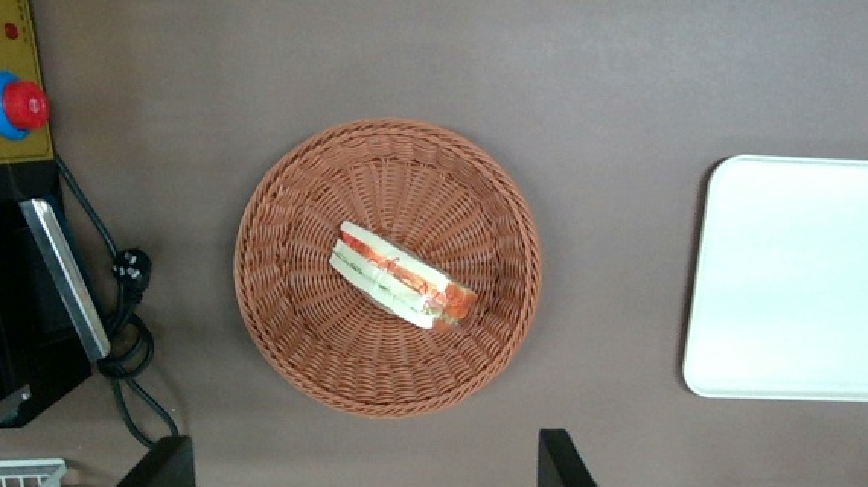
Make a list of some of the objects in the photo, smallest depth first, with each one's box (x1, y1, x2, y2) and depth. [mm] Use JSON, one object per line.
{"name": "wrapped sandwich", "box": [330, 222, 477, 330], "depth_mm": 518}
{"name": "round wicker basket", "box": [235, 119, 541, 417], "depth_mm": 591}

